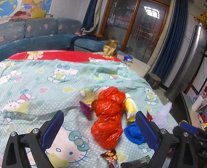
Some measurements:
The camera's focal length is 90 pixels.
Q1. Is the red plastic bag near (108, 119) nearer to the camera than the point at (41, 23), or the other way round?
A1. The red plastic bag near (108, 119).

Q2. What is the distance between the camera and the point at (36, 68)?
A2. 28.9 centimeters.

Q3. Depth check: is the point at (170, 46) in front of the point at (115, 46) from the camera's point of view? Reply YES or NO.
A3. NO.

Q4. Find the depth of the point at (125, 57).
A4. 130.9 centimeters.

